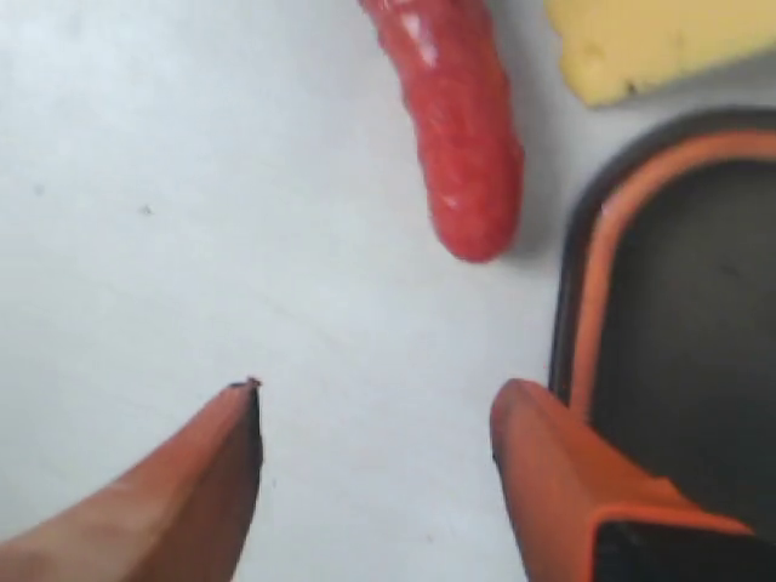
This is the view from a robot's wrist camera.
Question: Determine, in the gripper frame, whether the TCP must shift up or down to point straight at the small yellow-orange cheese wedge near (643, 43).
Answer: up

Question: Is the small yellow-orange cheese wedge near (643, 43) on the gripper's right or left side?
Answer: right

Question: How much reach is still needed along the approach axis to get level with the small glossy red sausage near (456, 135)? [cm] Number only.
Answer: 5

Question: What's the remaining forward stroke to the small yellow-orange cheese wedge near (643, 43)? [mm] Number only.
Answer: 58

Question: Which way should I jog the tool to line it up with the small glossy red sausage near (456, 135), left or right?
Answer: right

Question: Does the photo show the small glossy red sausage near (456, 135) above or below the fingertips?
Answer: above

